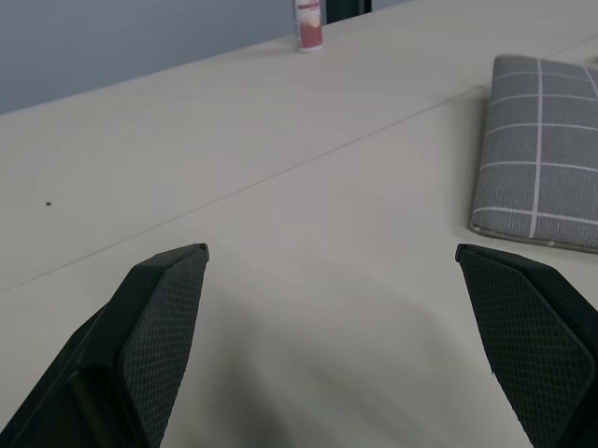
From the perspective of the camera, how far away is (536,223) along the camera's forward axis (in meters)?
0.187

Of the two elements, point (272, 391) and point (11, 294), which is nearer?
point (272, 391)

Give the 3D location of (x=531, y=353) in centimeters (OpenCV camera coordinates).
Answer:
(4.4, 2.4, 7.0)

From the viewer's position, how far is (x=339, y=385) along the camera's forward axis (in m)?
0.141

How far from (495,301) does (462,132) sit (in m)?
0.245

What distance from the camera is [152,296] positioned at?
6.6 centimetres

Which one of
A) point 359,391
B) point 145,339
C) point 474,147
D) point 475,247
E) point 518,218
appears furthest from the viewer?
point 474,147

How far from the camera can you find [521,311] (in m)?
0.074

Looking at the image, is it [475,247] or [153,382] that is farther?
[475,247]

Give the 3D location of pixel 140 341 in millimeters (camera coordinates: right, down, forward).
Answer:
(-27, 19, 63)

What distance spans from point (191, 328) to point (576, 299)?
0.268 ft

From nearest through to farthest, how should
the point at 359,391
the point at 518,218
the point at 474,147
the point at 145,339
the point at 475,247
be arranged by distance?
1. the point at 145,339
2. the point at 475,247
3. the point at 359,391
4. the point at 518,218
5. the point at 474,147

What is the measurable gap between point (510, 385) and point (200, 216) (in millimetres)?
203

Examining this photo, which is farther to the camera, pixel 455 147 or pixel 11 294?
pixel 455 147

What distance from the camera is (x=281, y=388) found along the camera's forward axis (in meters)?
0.142

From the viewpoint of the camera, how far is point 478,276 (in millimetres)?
92

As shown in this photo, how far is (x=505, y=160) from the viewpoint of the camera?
224 millimetres

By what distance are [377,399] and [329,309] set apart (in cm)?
4.5

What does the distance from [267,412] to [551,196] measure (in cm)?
17.9

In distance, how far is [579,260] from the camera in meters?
0.184

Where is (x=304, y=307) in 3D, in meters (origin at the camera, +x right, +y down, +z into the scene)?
(0.002, 0.036, 0.169)

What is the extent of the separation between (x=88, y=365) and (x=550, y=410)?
3.04 inches

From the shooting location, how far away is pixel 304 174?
26.8 centimetres
